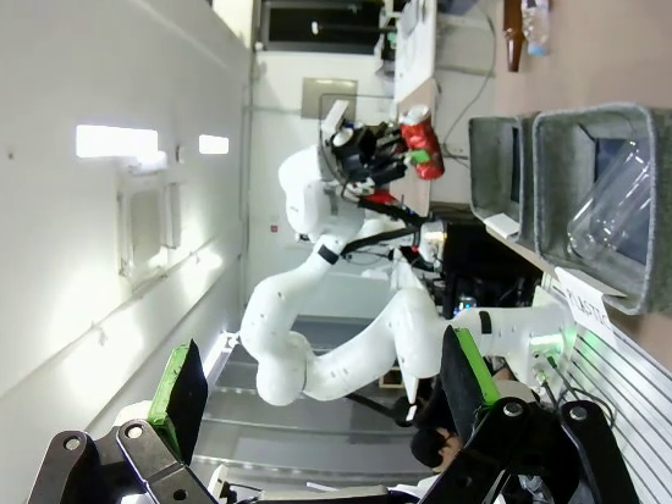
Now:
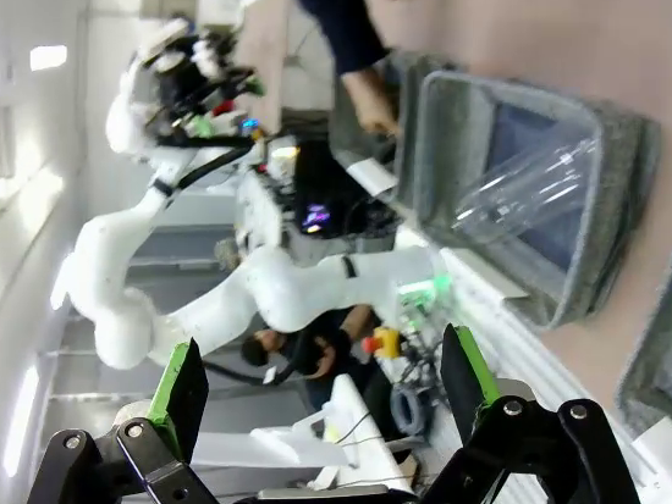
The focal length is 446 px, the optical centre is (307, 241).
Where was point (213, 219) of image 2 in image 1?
[365, 312]
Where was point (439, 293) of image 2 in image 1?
[567, 345]
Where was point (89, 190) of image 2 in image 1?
[248, 276]
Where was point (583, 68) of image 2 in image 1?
[654, 91]
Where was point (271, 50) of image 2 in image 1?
hidden
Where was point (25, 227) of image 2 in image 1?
[184, 294]
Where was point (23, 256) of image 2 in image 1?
[176, 323]
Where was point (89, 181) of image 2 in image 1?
[247, 266]
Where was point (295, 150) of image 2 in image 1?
[443, 234]
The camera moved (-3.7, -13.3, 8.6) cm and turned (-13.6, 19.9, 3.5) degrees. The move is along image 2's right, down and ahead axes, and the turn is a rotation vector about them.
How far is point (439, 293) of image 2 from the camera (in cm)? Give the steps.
Match in image 1: (567, 345)
Lens distortion: too large to triangulate
Depth ≈ 93.3 cm
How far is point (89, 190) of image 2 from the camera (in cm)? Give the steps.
Match in image 1: (248, 276)
Lens distortion: too large to triangulate
Depth ≈ 500.3 cm
